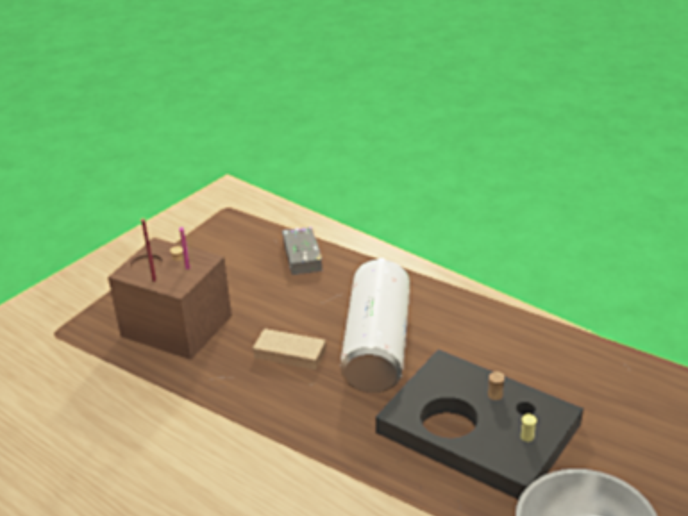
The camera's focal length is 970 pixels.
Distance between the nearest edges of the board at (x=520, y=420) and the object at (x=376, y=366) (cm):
0.7
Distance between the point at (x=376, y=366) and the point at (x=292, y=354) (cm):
8.8
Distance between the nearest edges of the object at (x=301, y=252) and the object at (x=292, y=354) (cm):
10.2
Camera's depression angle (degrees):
35
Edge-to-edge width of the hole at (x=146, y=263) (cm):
3.0
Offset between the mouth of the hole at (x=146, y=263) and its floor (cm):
0.4
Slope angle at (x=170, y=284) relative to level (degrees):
1
